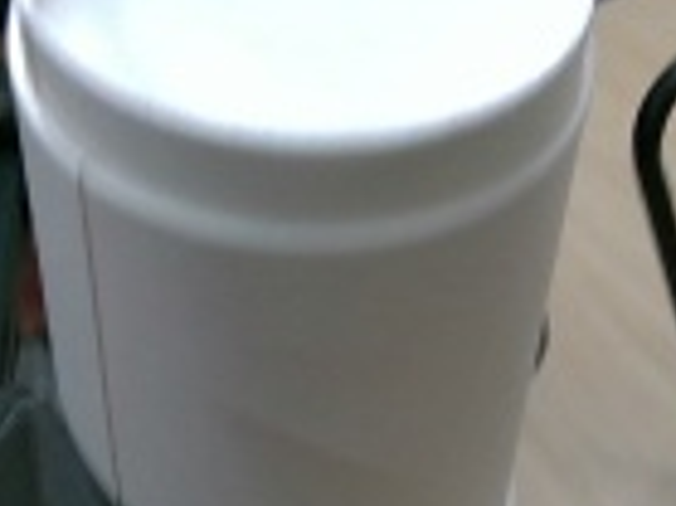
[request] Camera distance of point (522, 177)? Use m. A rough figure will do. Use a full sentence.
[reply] As far as I can tell, point (522, 177) is 0.11 m from the camera.
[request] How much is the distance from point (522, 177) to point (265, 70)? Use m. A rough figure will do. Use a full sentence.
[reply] Point (522, 177) and point (265, 70) sit about 0.03 m from each other.
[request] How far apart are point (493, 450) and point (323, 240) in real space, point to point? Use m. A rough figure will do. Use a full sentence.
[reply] The Euclidean distance from point (493, 450) to point (323, 240) measures 0.05 m.
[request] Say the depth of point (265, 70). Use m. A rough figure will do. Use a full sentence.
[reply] Point (265, 70) lies at roughly 0.11 m from the camera.
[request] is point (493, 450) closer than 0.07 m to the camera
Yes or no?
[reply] no
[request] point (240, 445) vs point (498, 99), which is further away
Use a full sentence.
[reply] Of point (240, 445) and point (498, 99), the one with the larger depth is point (240, 445).
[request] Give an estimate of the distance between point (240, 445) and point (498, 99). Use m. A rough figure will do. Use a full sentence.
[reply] The Euclidean distance from point (240, 445) to point (498, 99) measures 0.05 m.
